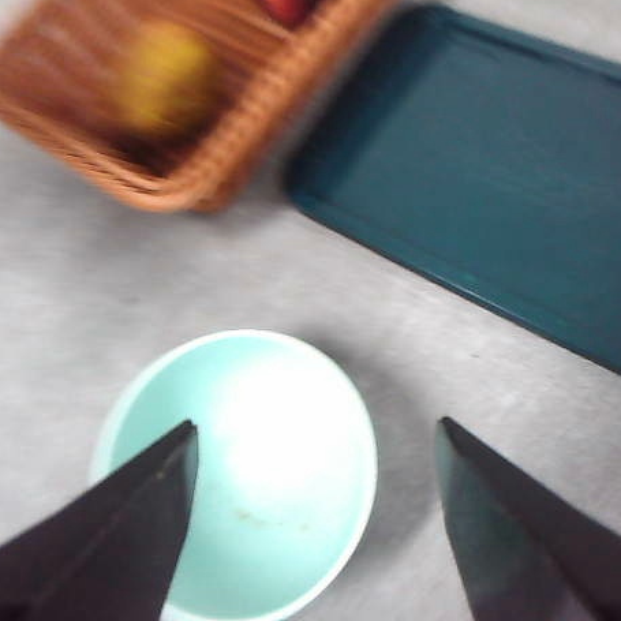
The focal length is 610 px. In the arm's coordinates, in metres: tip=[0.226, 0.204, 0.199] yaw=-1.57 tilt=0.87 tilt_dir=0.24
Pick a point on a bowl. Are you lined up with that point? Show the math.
Bowl: at (317, 426)
Going straight down, the gripper lands at: (417, 531)
Error right in the image: about -0.046 m
Error up in the image: about 0.049 m
Image right, in the arm's axes = (cos(yaw), sin(yaw)) = (cos(-1.57), sin(-1.57)) = (0.001, -1.000)
Image up, in the arm's axes = (-sin(yaw), cos(yaw)) = (1.000, 0.001)
Move = error right * image right + error up * image up = -0.046 * (0.001, -1.000) + 0.049 * (1.000, 0.001) = (0.049, 0.046) m
Target = tip + move = (0.226, 0.204) + (0.049, 0.046) = (0.275, 0.250) m
Length of the move = sqrt(0.049^2 + 0.046^2) = 0.067 m
Lined up (within 0.02 m)? 0.067 >= 0.02, so no
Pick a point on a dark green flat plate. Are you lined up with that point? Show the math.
Dark green flat plate: at (550, 198)
Going straight down, the gripper lands at: (417, 531)
Error right in the image: about 0.081 m
Error up in the image: about 0.164 m
Image right, in the arm's axes = (cos(yaw), sin(yaw)) = (cos(-1.57), sin(-1.57)) = (0.001, -1.000)
Image up, in the arm's axes = (-sin(yaw), cos(yaw)) = (1.000, 0.001)
Move = error right * image right + error up * image up = 0.081 * (0.001, -1.000) + 0.164 * (1.000, 0.001) = (0.164, -0.081) m
Target = tip + move = (0.226, 0.204) + (0.164, -0.081) = (0.390, 0.123) m
Length of the move = sqrt(0.164^2 + (-0.081)^2) = 0.183 m
Lined up (within 0.02 m)? 0.183 >= 0.02, so no
